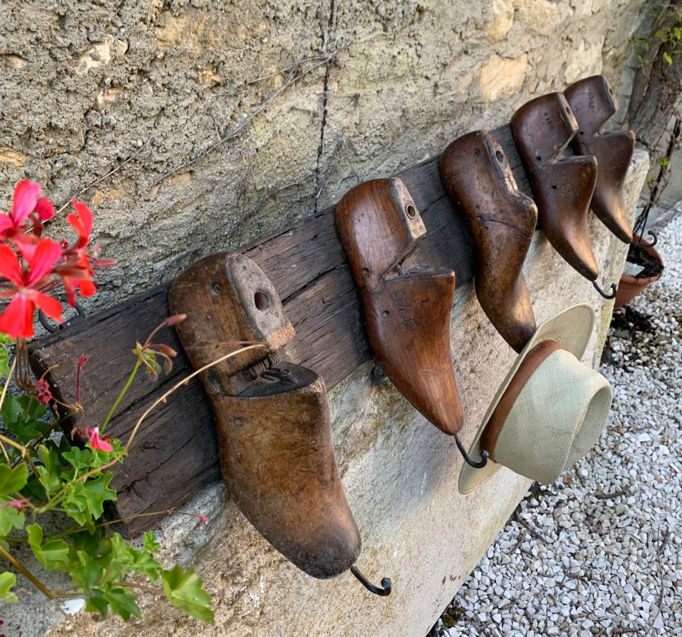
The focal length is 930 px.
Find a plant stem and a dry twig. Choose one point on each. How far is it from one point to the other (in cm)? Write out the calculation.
Plant stem: pixel (139, 423), depth ≈ 64.1 cm
Dry twig: pixel (258, 109), depth ≈ 85.0 cm
Offset in the image plane ≈ 27.0 cm
Depth offset = 85.0 − 64.1 = 20.9 cm
Distance = √(offset in the image plane² + depth offset²) = √(27.0² + 20.9²) = 34.1 cm
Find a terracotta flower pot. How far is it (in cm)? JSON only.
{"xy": [636, 282], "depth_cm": 200.4}
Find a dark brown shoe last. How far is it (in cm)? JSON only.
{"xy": [267, 415], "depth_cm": 70.2}
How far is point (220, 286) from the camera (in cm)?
69.0
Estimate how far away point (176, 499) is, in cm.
73.2
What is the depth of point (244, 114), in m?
0.84
